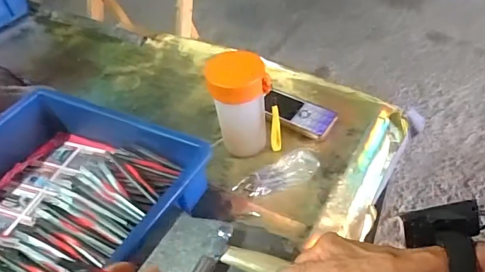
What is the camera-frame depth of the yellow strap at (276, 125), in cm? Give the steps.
Edges: (273, 105), (276, 152)
Physical size parallel to the image plane ≈ 6.3 cm
Size in the image = √((276 − 273)² + (152 − 105)²) = 47 px
Focal length ≈ 410 px
Distance from the camera = focal length × physical size / size in the image = 410 × 6.3 / 47 = 55.0 cm
